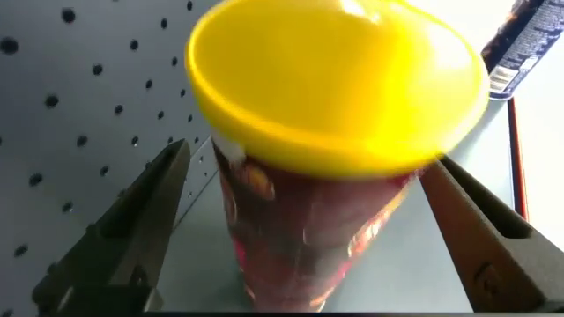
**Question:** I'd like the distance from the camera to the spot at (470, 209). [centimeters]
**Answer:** 8.6 cm, roughly.

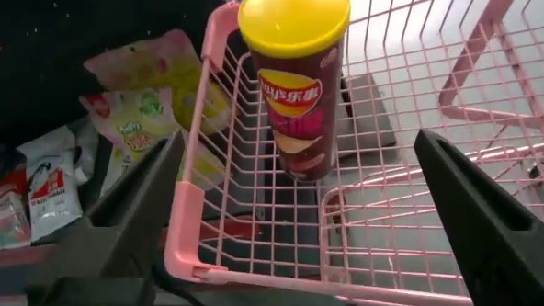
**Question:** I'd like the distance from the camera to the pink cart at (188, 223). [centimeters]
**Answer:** 24.6 cm, roughly.

